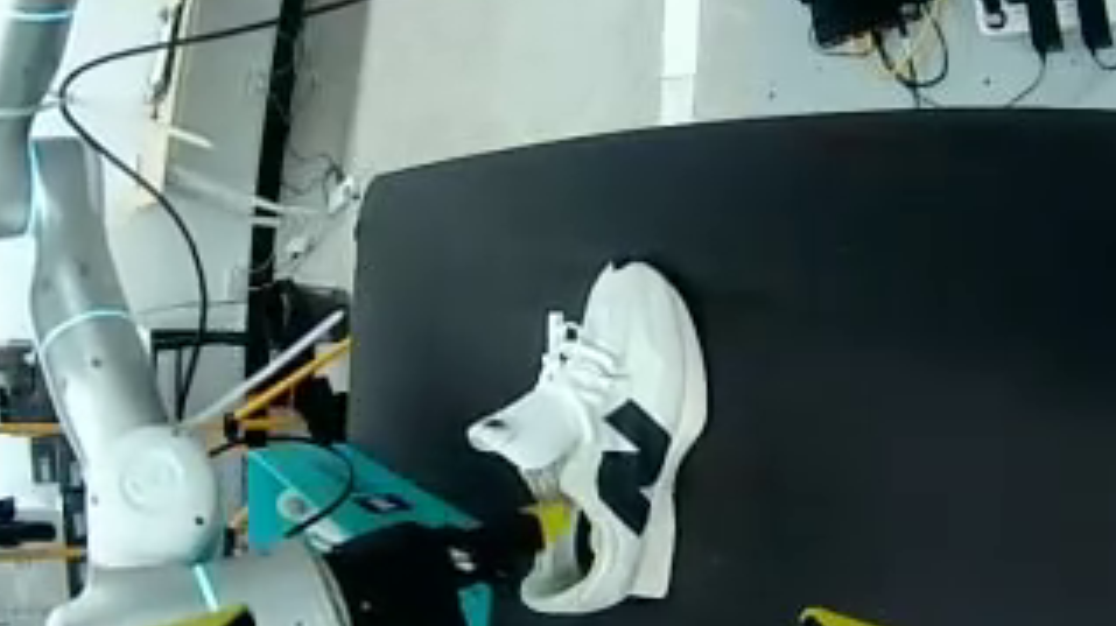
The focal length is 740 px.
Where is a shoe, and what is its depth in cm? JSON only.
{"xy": [613, 414], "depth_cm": 55.5}
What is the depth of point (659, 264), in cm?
61.4
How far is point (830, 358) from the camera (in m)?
0.488
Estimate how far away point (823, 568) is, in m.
0.488
